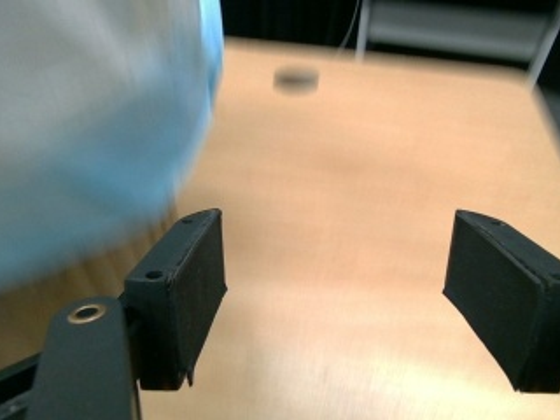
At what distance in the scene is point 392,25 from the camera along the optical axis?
1585mm

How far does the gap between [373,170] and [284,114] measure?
0.368ft

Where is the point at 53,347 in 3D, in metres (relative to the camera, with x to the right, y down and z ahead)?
(-0.034, 0.021, 0.059)

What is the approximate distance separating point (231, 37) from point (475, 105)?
66.23 inches

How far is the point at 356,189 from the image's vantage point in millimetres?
269

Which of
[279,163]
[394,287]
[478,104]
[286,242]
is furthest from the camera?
[478,104]

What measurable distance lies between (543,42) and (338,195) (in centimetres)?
162.7

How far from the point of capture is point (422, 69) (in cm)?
43.0

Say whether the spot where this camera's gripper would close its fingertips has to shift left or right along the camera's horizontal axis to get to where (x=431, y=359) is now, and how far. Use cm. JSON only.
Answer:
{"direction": "right", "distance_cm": 5.6}

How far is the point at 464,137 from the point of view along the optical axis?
1.049 ft

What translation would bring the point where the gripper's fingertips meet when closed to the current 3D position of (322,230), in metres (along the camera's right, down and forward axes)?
(0.012, 0.004, 0.128)

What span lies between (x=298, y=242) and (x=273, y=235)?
0.017 metres

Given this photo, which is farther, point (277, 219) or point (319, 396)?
point (277, 219)

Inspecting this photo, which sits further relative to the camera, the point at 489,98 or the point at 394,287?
the point at 489,98

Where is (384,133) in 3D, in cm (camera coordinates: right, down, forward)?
(9.1, -6.6, 32.6)

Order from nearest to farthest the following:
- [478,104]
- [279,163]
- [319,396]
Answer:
[319,396], [279,163], [478,104]

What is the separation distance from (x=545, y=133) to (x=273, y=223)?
0.868ft

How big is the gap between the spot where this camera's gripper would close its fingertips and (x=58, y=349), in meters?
0.073

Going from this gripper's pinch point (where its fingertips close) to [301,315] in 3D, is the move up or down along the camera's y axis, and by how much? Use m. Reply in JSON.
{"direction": "down", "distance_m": 0.046}

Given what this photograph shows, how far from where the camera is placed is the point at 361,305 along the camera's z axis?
20.0cm

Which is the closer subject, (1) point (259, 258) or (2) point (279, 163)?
(1) point (259, 258)

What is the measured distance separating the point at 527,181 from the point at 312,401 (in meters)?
0.229

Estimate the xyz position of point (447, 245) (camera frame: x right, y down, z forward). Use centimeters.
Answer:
(10.3, 2.2, 22.7)

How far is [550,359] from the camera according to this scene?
0.067 metres

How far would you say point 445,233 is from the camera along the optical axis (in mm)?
235

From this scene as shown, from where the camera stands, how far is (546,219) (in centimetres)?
24.2

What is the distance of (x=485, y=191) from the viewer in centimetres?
26.4
